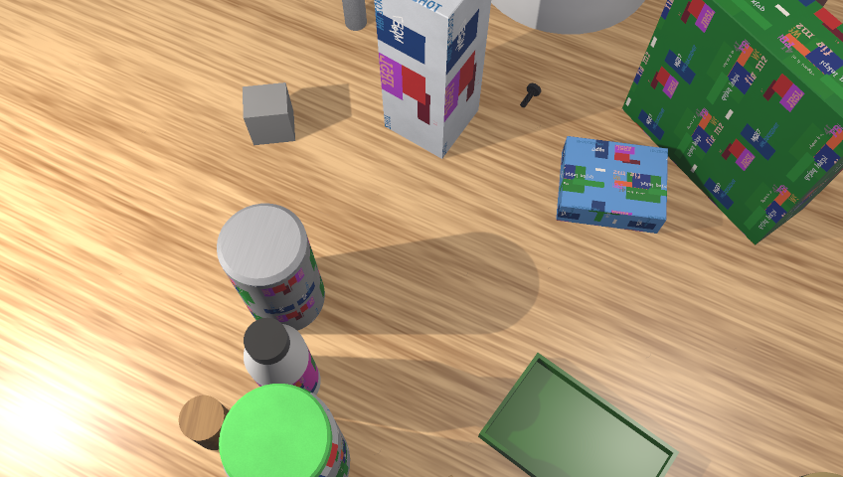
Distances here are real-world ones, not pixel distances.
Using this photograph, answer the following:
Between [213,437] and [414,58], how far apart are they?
1.089 ft

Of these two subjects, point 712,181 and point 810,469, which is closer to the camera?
point 810,469

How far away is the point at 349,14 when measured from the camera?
77.1 centimetres

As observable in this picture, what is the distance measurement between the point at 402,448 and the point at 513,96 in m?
0.353

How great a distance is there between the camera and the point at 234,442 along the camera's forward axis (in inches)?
19.91

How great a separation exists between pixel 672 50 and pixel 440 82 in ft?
0.639

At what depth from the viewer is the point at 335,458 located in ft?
1.709

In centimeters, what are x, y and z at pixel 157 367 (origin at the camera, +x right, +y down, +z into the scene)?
(-22.1, 10.8, 65.0)

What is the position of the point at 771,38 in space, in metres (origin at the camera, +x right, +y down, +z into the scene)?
(0.251, -0.144, 0.556)

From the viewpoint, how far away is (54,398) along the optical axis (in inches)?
25.18

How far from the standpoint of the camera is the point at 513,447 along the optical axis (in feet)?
2.034

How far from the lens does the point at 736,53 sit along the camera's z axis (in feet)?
1.906

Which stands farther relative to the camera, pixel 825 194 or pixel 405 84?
pixel 825 194

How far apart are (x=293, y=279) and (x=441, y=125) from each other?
20.3 cm

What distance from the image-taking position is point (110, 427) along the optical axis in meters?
0.630

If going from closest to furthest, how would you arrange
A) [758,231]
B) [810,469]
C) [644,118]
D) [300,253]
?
[300,253] → [810,469] → [758,231] → [644,118]

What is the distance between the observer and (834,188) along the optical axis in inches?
28.27
